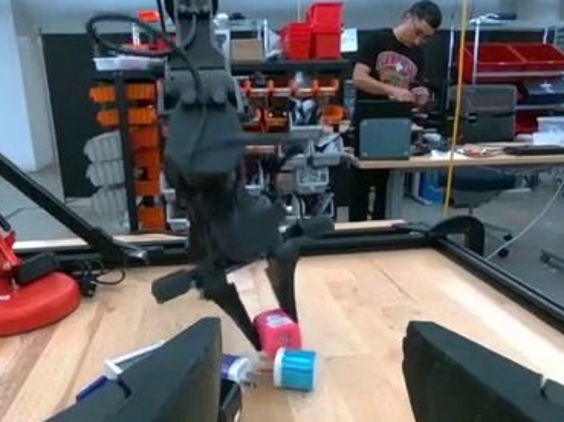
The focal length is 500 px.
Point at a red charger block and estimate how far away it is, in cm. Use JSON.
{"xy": [277, 327], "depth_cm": 44.9}
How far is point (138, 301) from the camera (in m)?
0.624
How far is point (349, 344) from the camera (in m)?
0.507
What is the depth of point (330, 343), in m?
0.511
